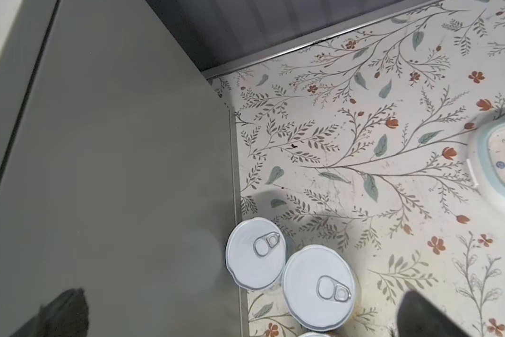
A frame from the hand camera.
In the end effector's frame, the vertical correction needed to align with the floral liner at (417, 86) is 63 millimeters down.
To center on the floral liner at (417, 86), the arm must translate right.
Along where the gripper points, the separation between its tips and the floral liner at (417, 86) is 353 millimeters.
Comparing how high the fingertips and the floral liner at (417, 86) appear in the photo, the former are lower.
